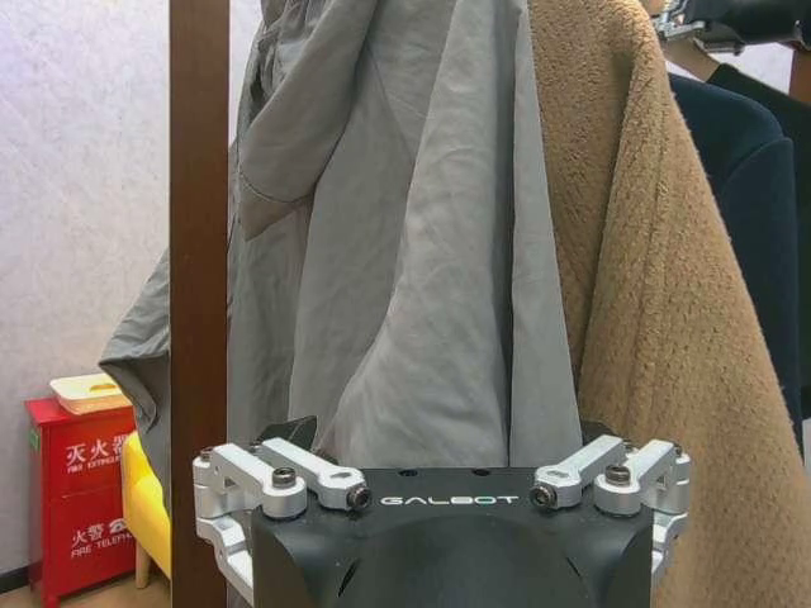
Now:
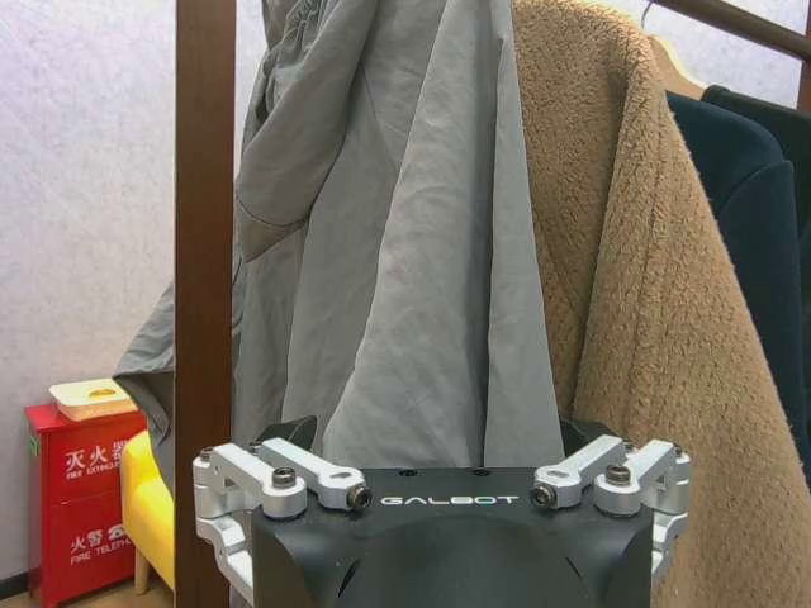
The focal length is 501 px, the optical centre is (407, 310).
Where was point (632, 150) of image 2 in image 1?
[638, 127]
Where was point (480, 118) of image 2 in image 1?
[496, 90]
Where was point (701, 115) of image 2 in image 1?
[702, 96]
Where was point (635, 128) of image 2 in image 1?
[641, 106]
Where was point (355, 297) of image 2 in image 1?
[369, 270]
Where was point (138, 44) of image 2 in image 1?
[138, 39]
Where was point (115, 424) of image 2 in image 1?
[116, 418]
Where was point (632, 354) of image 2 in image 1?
[638, 321]
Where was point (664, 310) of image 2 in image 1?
[667, 280]
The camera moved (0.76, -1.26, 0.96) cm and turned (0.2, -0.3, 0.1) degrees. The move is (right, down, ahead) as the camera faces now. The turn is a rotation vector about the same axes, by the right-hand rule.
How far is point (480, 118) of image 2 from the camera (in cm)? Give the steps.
Same point in image 1: (496, 90)
Lens distortion: small
Corrected for the turn = (496, 90) rotated by (-0.2, 0.3, -0.1) degrees = (498, 92)
Disparity in y = 92 - 118 = -26 px
Pixels from centre = 92 - 310 = -218 px
Depth = (focal length · move down - pixels from centre · move ahead) / disparity = (501 · (-1.26) - (-218) · 0.96) / (-26) = (-631.26 - (-209.28)) / (-26) = -421.98 / (-26) = 16.2 cm
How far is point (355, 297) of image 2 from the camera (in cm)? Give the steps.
Same point in image 1: (369, 270)
Lens distortion: small
Corrected for the turn = (369, 270) rotated by (-0.2, 0.3, -0.1) degrees = (372, 272)
Disparity in y = 272 - 297 = -25 px
Pixels from centre = 272 - 310 = -38 px
Depth = (focal length · move down - pixels from centre · move ahead) / disparity = (501 · (-1.26) - (-38) · 0.96) / (-25) = (-631.26 - (-36.48)) / (-25) = -594.78 / (-25) = 23.8 cm
